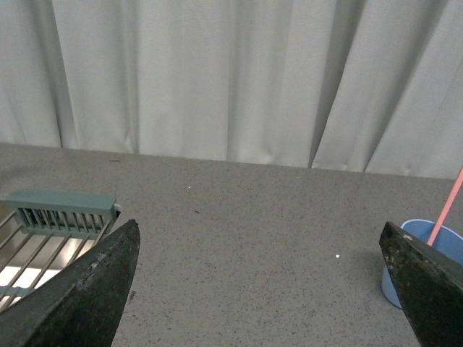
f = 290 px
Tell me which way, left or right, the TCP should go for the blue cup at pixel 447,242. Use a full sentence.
Compared with the jaws, the blue cup at pixel 447,242 is off to the right.
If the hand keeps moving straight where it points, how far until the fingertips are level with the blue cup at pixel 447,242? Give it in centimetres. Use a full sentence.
In the gripper's forward direction, the gap from the tips to the blue cup at pixel 447,242 measures 19.4 centimetres.
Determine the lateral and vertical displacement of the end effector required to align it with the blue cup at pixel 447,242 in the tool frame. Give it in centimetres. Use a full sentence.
Move the gripper 26.4 centimetres to the right and 18.1 centimetres down.
